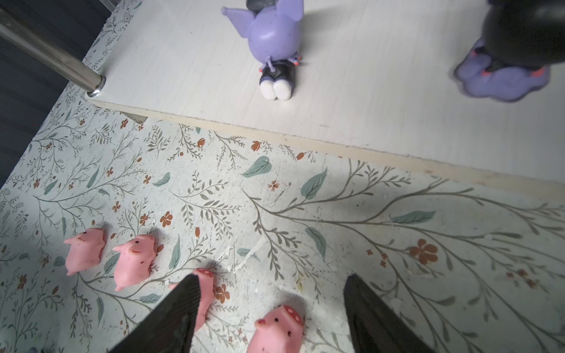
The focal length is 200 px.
- The arm nudges the purple toy @ (505,83) directly toward the lavender-headed figurine @ (267,23). In which image direction does the purple toy @ (505,83) move, left or right?
- Left
- Hit the purple toy @ (505,83) from its right side, as seen in the image: would it move toward the picture's middle?
- Yes
